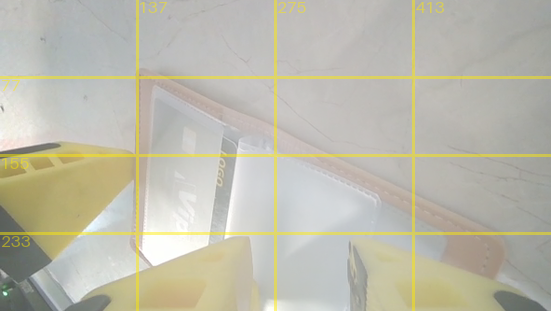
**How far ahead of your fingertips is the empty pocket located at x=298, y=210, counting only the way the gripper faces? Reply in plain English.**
In the gripper's forward direction, the gap from the tips to the empty pocket located at x=298, y=210 measures 0.030 meters.

